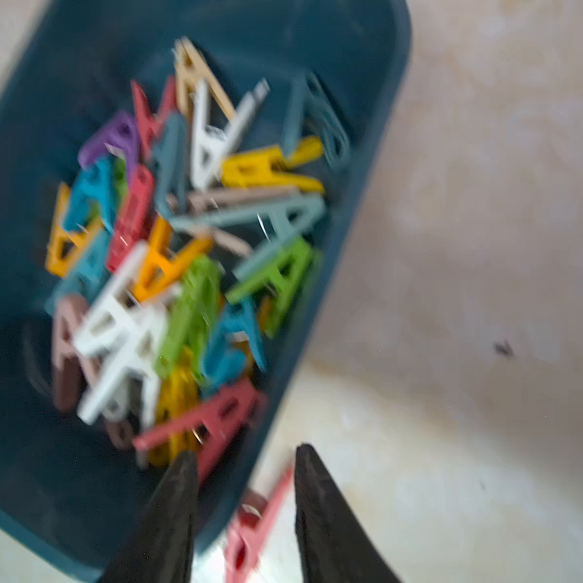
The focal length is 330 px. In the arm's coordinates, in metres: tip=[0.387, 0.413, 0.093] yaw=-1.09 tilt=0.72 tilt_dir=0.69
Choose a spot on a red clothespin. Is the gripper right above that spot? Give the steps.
Red clothespin: pixel (223, 414)
Where the gripper would land: (256, 462)
Error right in the picture ~ -0.020 m
Error up in the picture ~ 0.008 m
Picture right, in the arm's axes = (cos(yaw), sin(yaw)) = (cos(-1.09), sin(-1.09)) = (0.462, -0.887)
Picture up, in the arm's axes = (-sin(yaw), cos(yaw)) = (0.887, 0.462)
Move = error right * picture right + error up * picture up = -0.020 * (0.462, -0.887) + 0.008 * (0.887, 0.462) = (-0.002, 0.021) m
Target = tip + move = (0.387, 0.413) + (-0.002, 0.021) = (0.385, 0.434) m
Distance to move = sqrt((-0.002)**2 + 0.021**2) = 0.021 m
Lined up (within 0.02 m)? 0.021 >= 0.02, so no
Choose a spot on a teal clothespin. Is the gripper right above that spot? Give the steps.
Teal clothespin: pixel (310, 104)
Where the gripper would land: (256, 462)
Error right in the picture ~ 0.023 m
Error up in the picture ~ 0.164 m
Picture right, in the arm's axes = (cos(yaw), sin(yaw)) = (cos(-1.09), sin(-1.09)) = (0.462, -0.887)
Picture up, in the arm's axes = (-sin(yaw), cos(yaw)) = (0.887, 0.462)
Move = error right * picture right + error up * picture up = 0.023 * (0.462, -0.887) + 0.164 * (0.887, 0.462) = (0.156, 0.055) m
Target = tip + move = (0.387, 0.413) + (0.156, 0.055) = (0.543, 0.468) m
Distance to move = sqrt(0.156**2 + 0.055**2) = 0.165 m
Lined up (within 0.02 m)? 0.165 >= 0.02, so no
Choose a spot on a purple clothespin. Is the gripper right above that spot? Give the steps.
Purple clothespin: pixel (116, 140)
Where the gripper would land: (256, 462)
Error right in the picture ~ -0.088 m
Error up in the picture ~ 0.146 m
Picture right, in the arm's axes = (cos(yaw), sin(yaw)) = (cos(-1.09), sin(-1.09)) = (0.462, -0.887)
Picture up, in the arm's axes = (-sin(yaw), cos(yaw)) = (0.887, 0.462)
Move = error right * picture right + error up * picture up = -0.088 * (0.462, -0.887) + 0.146 * (0.887, 0.462) = (0.089, 0.146) m
Target = tip + move = (0.387, 0.413) + (0.089, 0.146) = (0.476, 0.559) m
Distance to move = sqrt(0.089**2 + 0.146**2) = 0.171 m
Lined up (within 0.02 m)? 0.171 >= 0.02, so no
